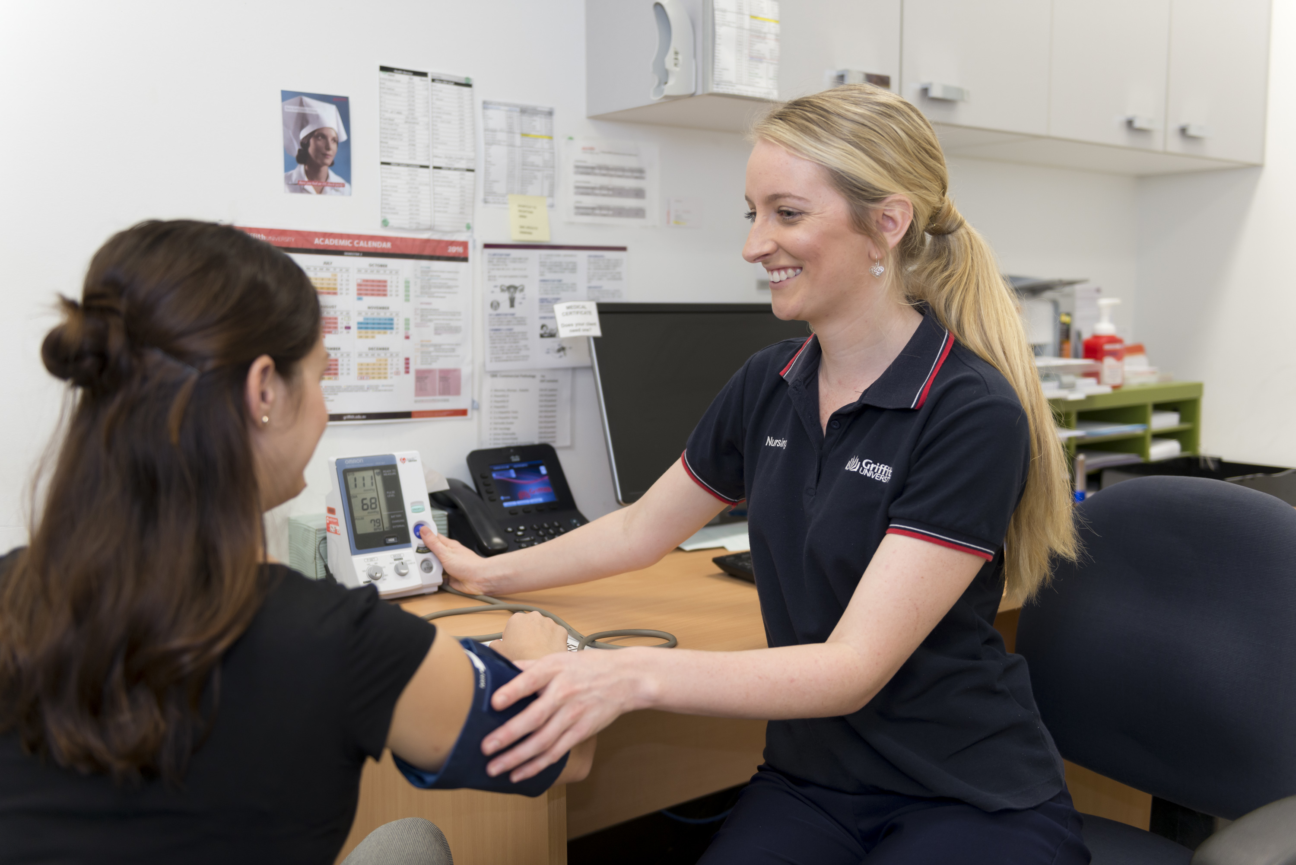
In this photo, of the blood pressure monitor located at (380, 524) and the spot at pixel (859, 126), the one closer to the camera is the spot at pixel (859, 126).
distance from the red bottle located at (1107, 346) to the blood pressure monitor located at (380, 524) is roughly 1.6 m
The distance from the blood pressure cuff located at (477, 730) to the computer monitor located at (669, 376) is 1.1 m.
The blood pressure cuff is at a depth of 1.3 m.
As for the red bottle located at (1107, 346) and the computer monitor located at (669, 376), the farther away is the red bottle.
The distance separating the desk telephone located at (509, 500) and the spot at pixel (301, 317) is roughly 0.9 m.
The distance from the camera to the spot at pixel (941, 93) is 2.3 m.
